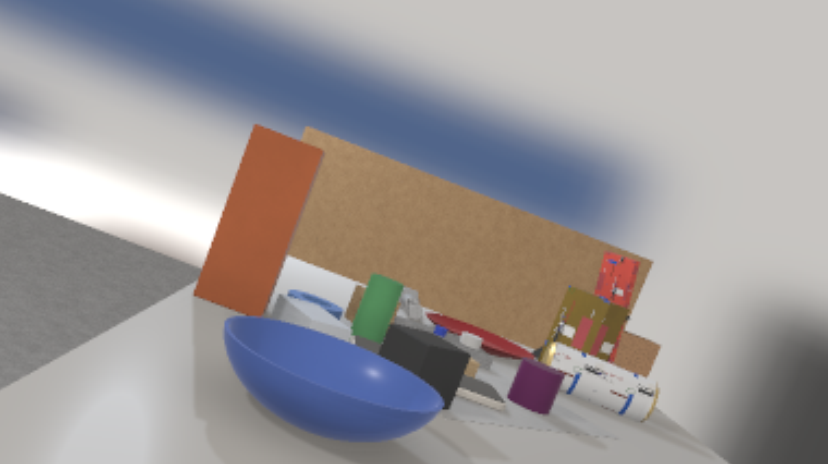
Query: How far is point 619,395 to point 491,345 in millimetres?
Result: approx. 217 mm
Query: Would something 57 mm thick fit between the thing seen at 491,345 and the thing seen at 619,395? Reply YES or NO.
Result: NO
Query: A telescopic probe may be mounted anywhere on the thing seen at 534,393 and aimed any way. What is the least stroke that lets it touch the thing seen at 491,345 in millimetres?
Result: approx. 186 mm
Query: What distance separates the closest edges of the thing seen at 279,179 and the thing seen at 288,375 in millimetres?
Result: approx. 160 mm
